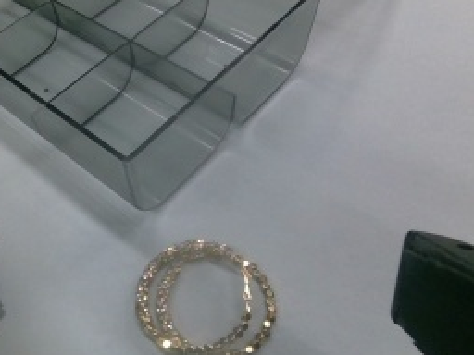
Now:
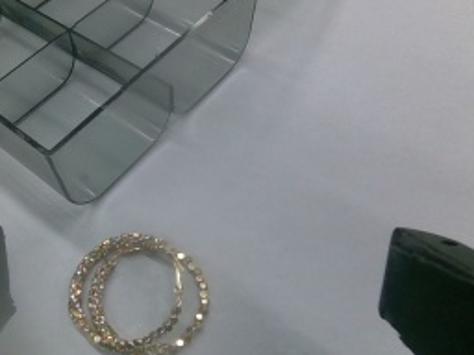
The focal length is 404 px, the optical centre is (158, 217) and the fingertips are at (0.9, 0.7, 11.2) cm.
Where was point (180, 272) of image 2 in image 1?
[248, 279]
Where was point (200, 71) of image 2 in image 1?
[259, 82]
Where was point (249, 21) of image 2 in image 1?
[306, 34]
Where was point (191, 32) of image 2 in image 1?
[256, 47]
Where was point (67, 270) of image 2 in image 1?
[132, 275]
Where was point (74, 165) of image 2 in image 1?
[144, 172]
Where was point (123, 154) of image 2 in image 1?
[185, 162]
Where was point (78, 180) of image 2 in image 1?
[144, 186]
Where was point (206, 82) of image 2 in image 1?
[263, 92]
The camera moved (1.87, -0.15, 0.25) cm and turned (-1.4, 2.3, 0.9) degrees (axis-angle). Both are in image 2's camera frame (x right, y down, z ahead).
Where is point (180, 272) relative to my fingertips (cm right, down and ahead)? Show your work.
Match in image 1: (248, 279)
Lens distortion: small
Without the rotation = (248, 279) rotated by (1.4, -2.3, -0.9) degrees = (232, 267)
Shift in x = 232 - 180 = 52 px
Pixels from centre = 232 - 158 = 74 px
Depth = (focal length × move right - pixels from centre × move ahead) / shift = (404 × 1.87 - 74 × 0.25) / 52 = (755.48 - 18.5) / 52 = 736.98 / 52 = 14.2 cm
Right of the camera = (x - centre x) × depth / focal length = (180 - 158) × 14.2 / 404 = 0.8 cm
Down from the camera = (y - centre y) × depth / focal length = (272 - 217) × 14.2 / 404 = 1.9 cm
From the fingertips = (right, down, depth) - fingertips = (0.8, 1.9, 14.2) - (0.9, 0.7, 11.2) = (-0.1, 1.2, 3.0) cm
If I closed now, would that point be between the fingertips? no
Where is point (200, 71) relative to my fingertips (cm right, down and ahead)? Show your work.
Match in image 1: (259, 82)
Lens distortion: small
Without the rotation = (259, 82) rotated by (1.4, -2.3, -0.9) degrees = (241, 71)
Shift in x = 241 - 200 = 41 px
Pixels from centre = 241 - 158 = 83 px
Depth = (focal length × move right - pixels from centre × move ahead) / shift = (404 × 1.87 - 83 × 0.25) / 41 = (755.48 - 20.75) / 41 = 734.73 / 41 = 17.9 cm
Right of the camera = (x - centre x) × depth / focal length = (200 - 158) × 17.9 / 404 = 1.9 cm
Down from the camera = (y - centre y) × depth / focal length = (71 - 217) × 17.9 / 404 = -6.5 cm
From the fingertips = (right, down, depth) - fingertips = (1.9, -6.5, 17.9) - (0.9, 0.7, 11.2) = (1.0, -7.2, 6.7) cm
If I closed now, would that point be between the fingertips? no
